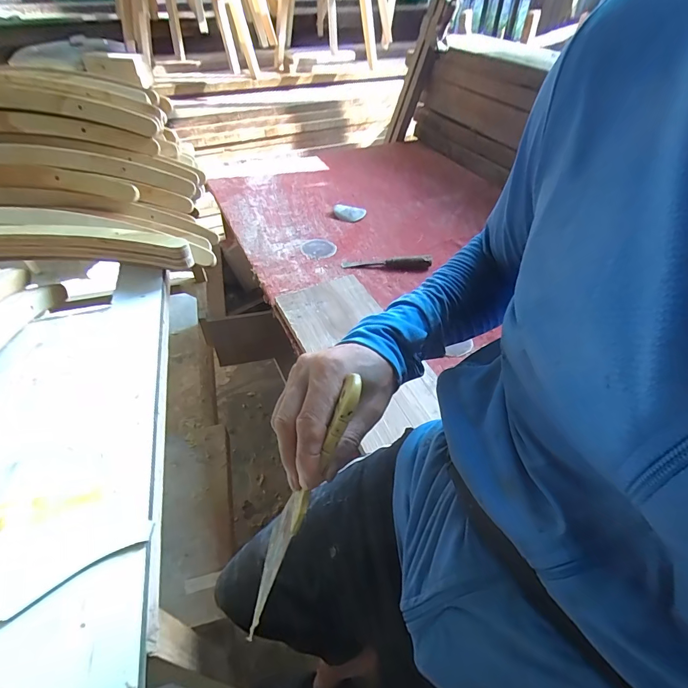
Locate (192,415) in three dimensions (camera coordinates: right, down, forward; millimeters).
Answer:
(-593, 280, 1491)

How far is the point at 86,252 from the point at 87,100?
13.62 inches

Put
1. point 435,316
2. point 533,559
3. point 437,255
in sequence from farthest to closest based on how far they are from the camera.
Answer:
point 437,255 > point 435,316 > point 533,559

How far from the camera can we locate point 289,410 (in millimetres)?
289

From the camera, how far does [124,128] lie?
0.87m

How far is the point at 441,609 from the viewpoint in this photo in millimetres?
284

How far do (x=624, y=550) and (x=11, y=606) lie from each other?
1.804ft

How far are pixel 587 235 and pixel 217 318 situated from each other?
3.360 feet

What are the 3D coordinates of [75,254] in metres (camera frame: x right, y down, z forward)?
(-0.558, -0.187, 0.795)

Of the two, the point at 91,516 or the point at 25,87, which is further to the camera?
the point at 25,87

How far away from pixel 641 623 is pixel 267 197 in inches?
50.52

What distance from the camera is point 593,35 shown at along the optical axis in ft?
0.67

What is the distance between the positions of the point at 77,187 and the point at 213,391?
678mm

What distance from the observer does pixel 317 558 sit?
1.432 ft

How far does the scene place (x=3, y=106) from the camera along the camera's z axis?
789mm

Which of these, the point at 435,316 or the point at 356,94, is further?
the point at 356,94

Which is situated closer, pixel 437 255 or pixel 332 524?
pixel 332 524

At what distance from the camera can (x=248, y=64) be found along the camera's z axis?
2.16 meters

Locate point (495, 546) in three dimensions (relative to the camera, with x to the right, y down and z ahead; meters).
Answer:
(0.116, 0.156, 0.294)

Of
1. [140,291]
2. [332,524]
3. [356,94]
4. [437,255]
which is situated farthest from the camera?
[356,94]

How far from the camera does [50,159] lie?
82.7 cm

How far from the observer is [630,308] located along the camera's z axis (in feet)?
0.52

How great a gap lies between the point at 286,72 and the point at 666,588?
115.19 inches
